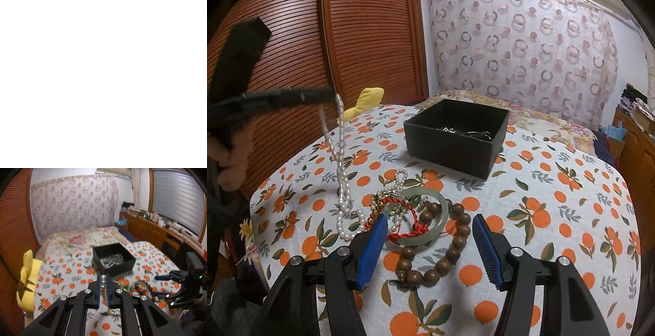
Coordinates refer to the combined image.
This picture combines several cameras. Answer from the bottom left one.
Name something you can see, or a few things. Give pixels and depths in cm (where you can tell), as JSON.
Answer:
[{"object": "yellow plush toy", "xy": [28, 281]}, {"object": "white pearl necklace", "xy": [103, 283]}, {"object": "bed", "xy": [80, 240], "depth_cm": 108.6}, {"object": "wooden cabinet", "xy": [148, 230], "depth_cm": 136.3}]

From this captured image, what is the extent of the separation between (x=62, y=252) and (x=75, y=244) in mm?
224

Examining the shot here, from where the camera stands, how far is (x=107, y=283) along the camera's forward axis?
9.7cm

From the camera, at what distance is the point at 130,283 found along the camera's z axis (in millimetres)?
255

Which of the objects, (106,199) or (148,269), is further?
(106,199)

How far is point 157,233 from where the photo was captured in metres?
1.20

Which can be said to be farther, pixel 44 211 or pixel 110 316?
pixel 44 211

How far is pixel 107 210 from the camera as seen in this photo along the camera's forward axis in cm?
192.2

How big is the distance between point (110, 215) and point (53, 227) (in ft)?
5.16

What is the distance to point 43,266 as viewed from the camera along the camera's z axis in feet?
0.96

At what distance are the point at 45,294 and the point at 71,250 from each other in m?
0.72

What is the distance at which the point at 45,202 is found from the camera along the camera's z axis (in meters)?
1.18

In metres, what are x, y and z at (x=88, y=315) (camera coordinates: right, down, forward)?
(-0.039, 0.160, 0.169)

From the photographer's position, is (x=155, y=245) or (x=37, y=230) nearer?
(x=155, y=245)

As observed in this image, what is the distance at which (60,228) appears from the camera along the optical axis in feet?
5.79

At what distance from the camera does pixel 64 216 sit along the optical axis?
163.7 cm

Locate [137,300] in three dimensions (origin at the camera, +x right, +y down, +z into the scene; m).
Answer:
(0.032, 0.042, 0.062)

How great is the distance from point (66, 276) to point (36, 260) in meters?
0.40
